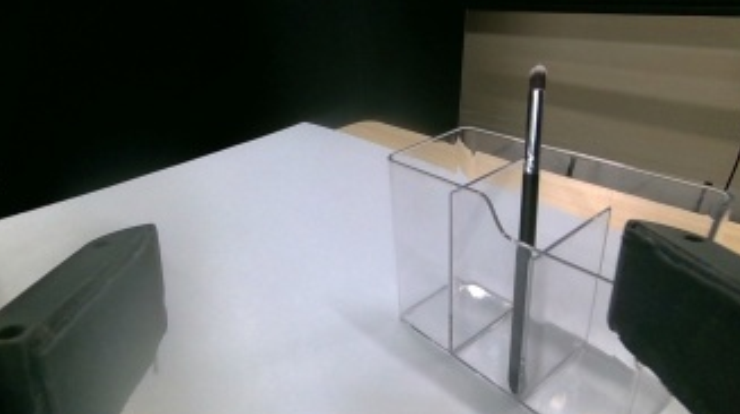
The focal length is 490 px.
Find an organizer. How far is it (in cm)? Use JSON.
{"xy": [591, 392], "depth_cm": 18.6}
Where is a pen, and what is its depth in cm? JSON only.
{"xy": [539, 73], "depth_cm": 23.0}
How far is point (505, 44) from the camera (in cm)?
153.2
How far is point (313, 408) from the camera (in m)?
0.235
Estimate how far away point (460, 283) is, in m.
0.226
